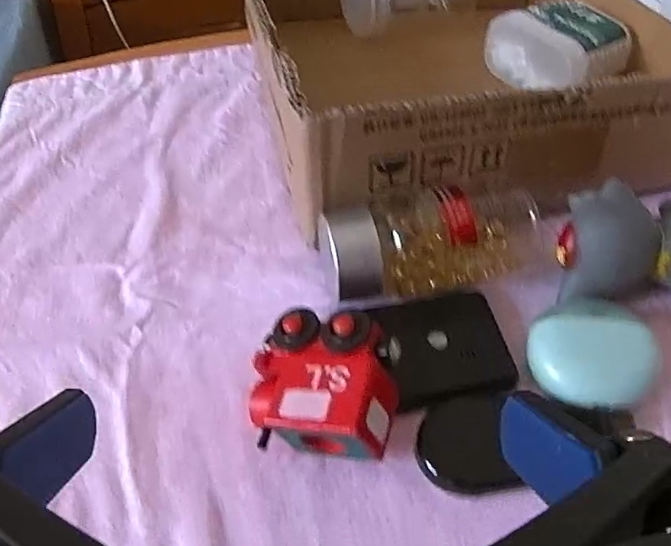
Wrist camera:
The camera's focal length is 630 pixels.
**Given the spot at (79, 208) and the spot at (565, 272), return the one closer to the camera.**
spot at (565, 272)

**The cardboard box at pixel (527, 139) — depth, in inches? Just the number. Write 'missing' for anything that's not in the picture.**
10.9

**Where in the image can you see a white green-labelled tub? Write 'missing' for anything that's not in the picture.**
(555, 45)

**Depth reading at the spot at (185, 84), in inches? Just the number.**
16.4

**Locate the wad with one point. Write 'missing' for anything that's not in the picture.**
missing

